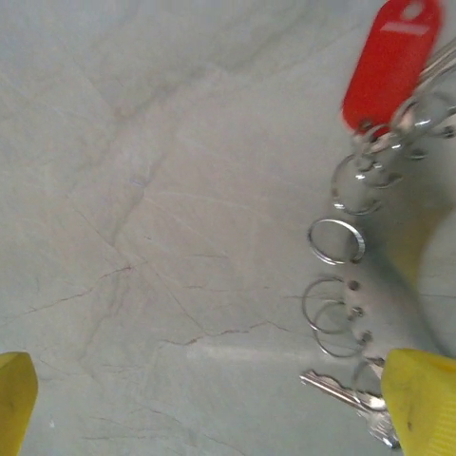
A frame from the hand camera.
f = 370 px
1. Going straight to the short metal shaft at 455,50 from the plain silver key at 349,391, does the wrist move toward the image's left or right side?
right
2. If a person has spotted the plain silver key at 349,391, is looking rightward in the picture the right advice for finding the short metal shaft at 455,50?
yes
